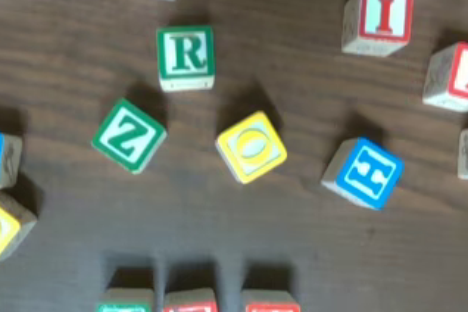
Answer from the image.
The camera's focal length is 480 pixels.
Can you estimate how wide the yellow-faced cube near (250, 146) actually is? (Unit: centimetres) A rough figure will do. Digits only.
3
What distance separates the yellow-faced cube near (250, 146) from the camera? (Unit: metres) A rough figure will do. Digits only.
0.26
